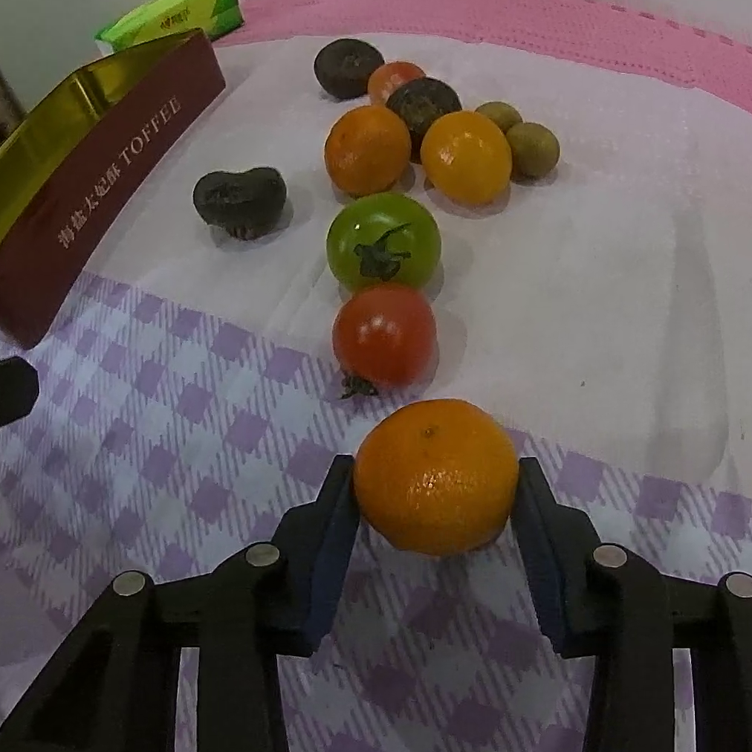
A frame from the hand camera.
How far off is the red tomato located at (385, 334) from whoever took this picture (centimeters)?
Looks like 12.6cm.

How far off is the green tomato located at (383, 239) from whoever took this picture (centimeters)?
Looks like 13.6cm.

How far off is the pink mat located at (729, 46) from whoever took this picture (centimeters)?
Looks like 26.7cm.

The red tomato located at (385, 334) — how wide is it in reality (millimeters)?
Maybe 30mm.

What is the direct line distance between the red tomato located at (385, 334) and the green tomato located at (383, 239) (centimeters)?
approx 3.1cm

